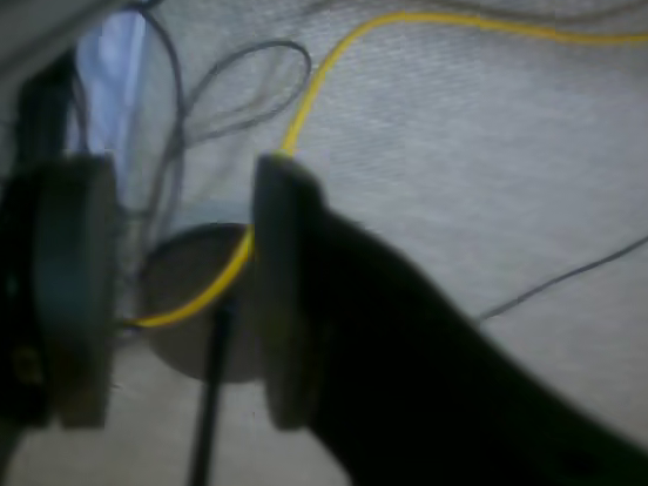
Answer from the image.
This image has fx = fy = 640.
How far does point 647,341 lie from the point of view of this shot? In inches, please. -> ~31.7 inches
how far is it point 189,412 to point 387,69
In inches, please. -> ~19.9 inches
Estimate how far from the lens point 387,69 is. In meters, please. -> ~0.625 meters
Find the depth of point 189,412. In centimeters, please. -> ~84.5 centimeters
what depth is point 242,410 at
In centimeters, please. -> ~84.7 centimeters
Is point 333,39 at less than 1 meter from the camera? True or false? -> true
